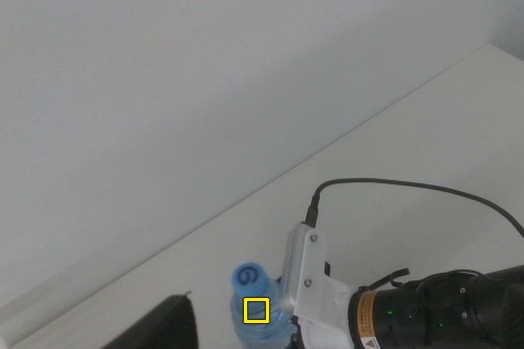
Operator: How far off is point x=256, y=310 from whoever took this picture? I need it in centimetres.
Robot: 43.9 cm.
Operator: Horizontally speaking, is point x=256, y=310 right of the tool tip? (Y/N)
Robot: N.
